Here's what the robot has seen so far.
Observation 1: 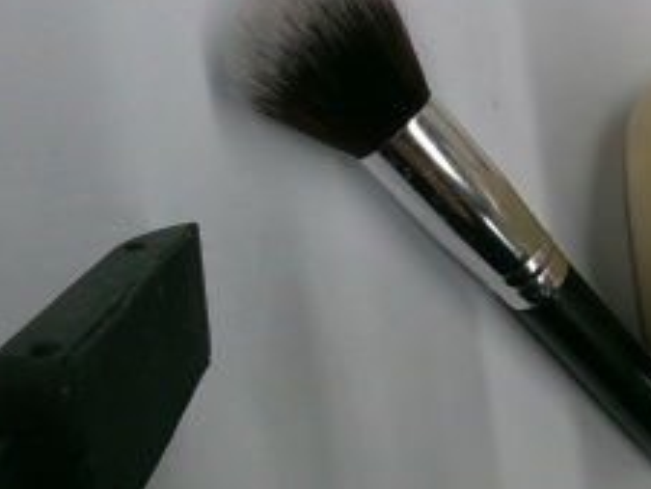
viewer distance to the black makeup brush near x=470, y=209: 0.126 meters
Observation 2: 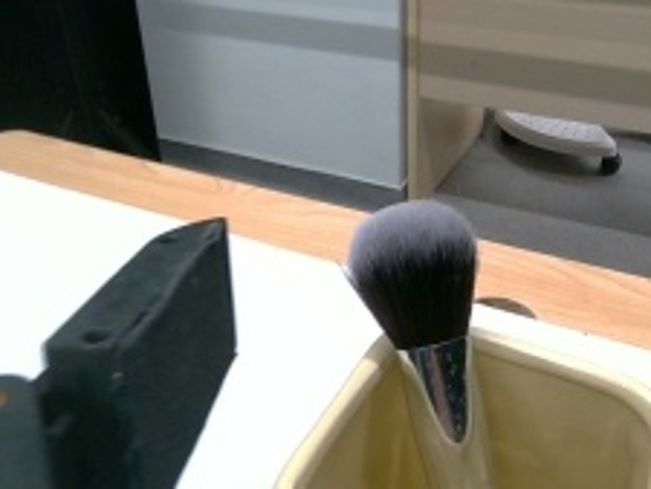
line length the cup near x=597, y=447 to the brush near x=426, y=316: 0.064 meters
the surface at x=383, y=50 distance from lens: 1.438 meters
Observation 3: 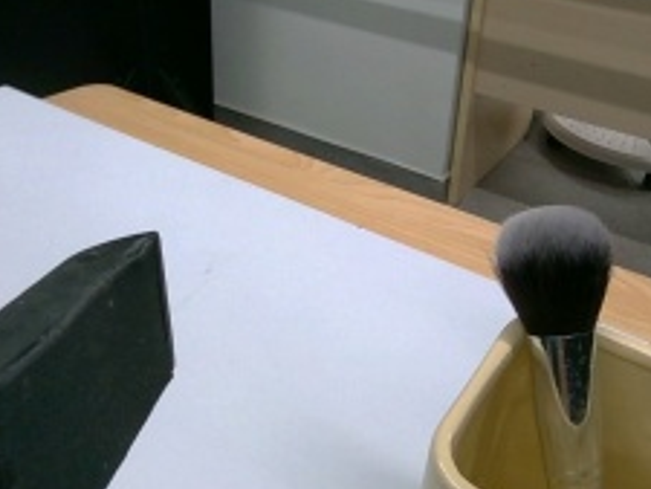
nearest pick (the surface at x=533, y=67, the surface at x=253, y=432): the surface at x=253, y=432
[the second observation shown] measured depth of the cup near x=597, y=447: 0.170 meters
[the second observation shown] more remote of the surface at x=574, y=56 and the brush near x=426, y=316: the surface at x=574, y=56
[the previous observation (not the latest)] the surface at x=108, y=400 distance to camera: 0.067 meters
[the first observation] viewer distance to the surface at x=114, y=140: 0.123 meters
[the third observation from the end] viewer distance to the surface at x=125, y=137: 0.123 meters
